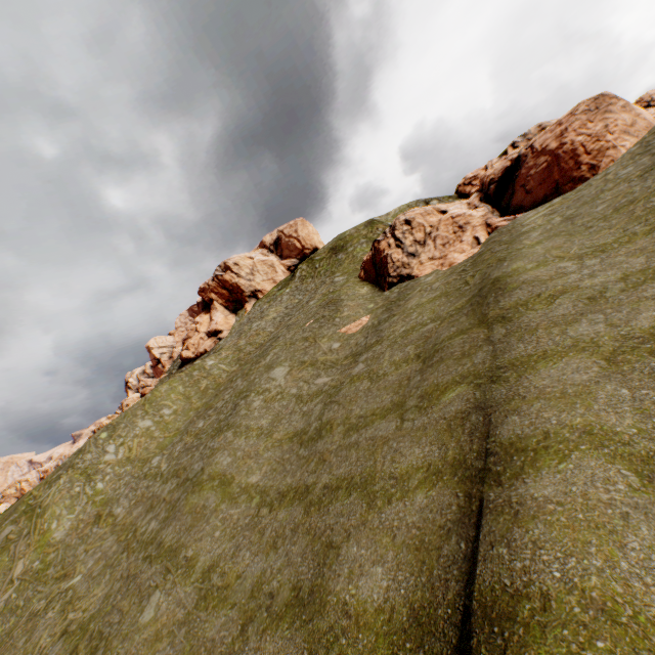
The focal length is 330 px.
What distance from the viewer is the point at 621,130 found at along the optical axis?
2009cm

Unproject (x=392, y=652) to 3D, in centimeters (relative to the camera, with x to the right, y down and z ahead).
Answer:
(110, 552, 556)

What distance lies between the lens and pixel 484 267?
58.3 feet

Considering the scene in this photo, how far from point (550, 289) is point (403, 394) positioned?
20.9 ft

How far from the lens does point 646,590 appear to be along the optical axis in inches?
153

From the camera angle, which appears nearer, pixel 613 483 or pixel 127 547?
pixel 613 483

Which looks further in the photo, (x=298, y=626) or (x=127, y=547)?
(x=127, y=547)

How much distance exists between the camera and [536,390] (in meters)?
7.98

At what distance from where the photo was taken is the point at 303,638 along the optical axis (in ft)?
22.9

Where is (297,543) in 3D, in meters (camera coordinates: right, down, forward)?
(-0.90, 6.48, 9.80)

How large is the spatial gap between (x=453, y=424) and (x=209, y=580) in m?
9.77

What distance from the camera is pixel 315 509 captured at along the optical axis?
34.8 feet

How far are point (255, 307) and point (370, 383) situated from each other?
146 feet

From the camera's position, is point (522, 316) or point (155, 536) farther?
point (155, 536)

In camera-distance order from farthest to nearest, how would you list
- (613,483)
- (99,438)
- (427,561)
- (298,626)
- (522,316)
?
(99,438) > (522,316) > (298,626) > (427,561) > (613,483)

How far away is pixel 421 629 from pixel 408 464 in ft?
13.3

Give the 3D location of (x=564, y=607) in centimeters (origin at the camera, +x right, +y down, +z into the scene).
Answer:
(297, 351, 411)

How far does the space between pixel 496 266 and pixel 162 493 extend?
22471 mm

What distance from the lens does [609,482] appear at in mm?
5156

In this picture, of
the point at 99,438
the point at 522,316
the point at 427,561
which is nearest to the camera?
the point at 427,561

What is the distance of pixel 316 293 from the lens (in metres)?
43.5

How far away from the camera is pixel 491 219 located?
2553 cm

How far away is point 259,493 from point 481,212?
25598mm
